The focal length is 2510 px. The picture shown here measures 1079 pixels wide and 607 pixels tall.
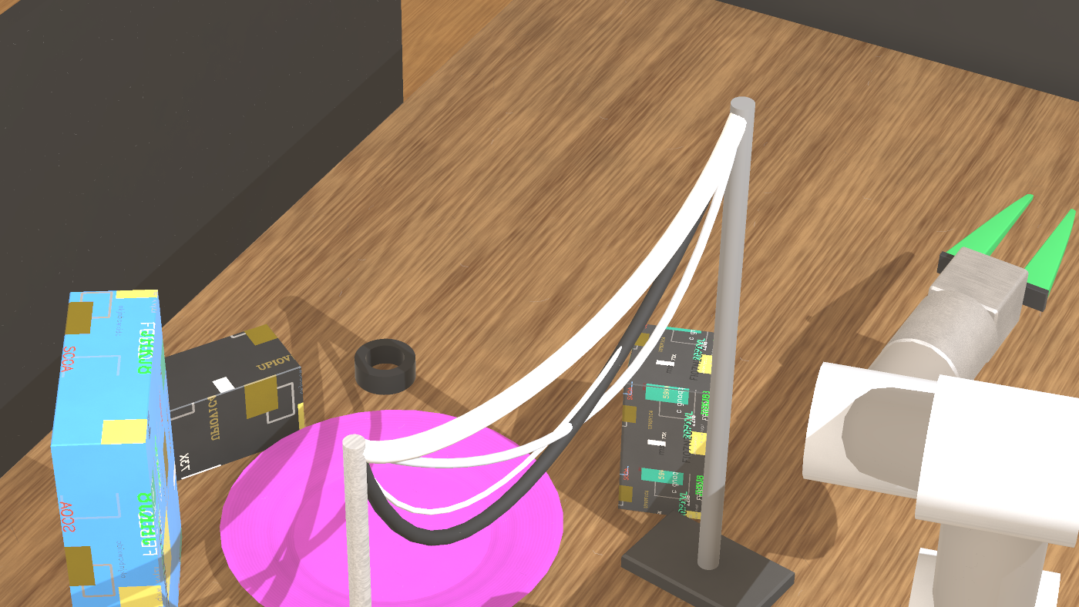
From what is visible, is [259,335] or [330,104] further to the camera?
[330,104]

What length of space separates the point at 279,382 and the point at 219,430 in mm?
60

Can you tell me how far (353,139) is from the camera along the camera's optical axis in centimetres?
279.2

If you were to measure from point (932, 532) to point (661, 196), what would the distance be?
48.4 centimetres

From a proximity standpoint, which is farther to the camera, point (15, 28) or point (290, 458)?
point (15, 28)

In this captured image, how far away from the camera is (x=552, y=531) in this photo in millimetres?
1905

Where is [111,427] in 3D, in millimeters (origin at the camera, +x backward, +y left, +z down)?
(-1652, 281, 82)

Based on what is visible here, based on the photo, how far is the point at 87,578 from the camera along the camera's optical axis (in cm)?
171.1

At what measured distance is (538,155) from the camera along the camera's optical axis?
2.33 m

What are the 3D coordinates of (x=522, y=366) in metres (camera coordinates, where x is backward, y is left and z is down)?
(-2.088, 0.014, 0.052)

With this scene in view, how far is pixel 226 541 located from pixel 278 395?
139 millimetres

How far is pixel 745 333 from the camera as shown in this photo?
2.13 m

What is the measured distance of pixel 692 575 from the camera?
187.2cm

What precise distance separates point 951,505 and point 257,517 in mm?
669

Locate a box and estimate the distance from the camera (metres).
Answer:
(667, 424), 1.889 metres

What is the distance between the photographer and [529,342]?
211.4 centimetres

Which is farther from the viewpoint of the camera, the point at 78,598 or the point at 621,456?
the point at 621,456

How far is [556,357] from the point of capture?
5.127ft
